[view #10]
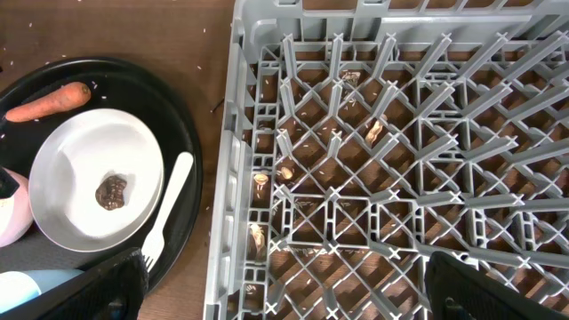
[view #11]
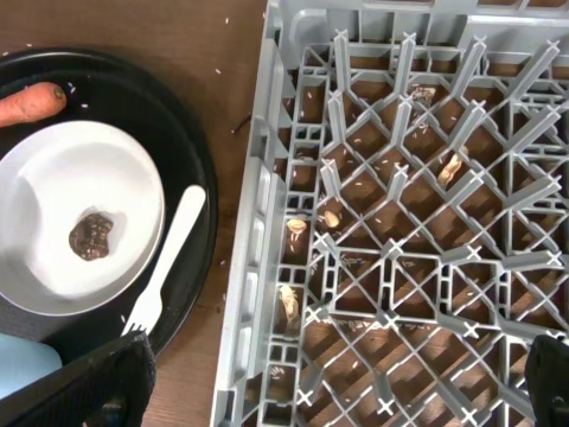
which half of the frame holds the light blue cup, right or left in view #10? left
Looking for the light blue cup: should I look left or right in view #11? left
